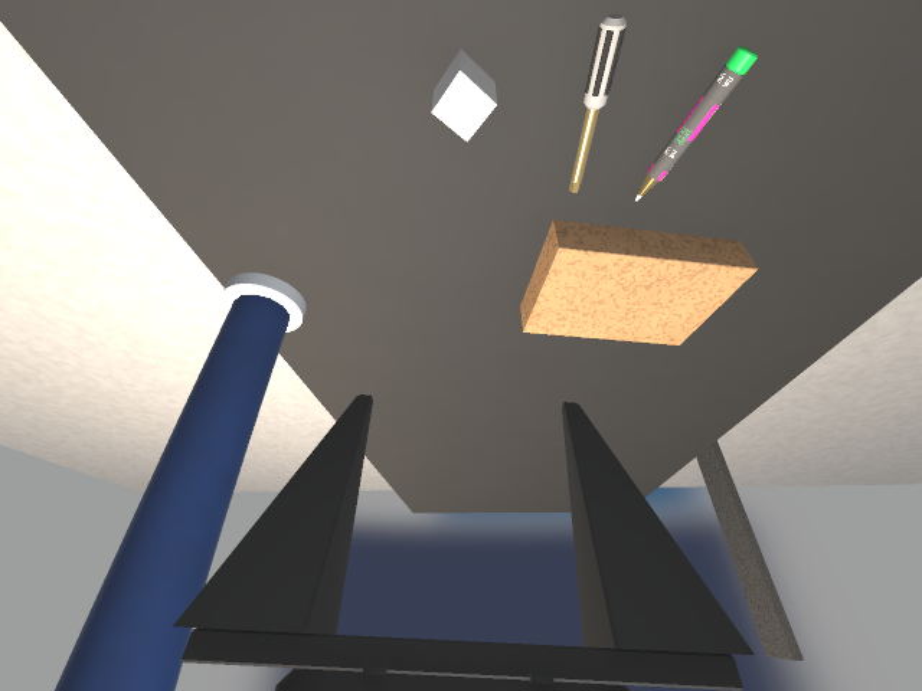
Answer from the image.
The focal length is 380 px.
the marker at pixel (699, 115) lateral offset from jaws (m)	0.162 right
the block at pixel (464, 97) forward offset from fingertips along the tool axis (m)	0.213
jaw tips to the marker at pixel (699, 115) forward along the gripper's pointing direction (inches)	9.6
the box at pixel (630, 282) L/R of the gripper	right
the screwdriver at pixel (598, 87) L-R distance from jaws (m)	0.082 right
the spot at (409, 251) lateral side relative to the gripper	left
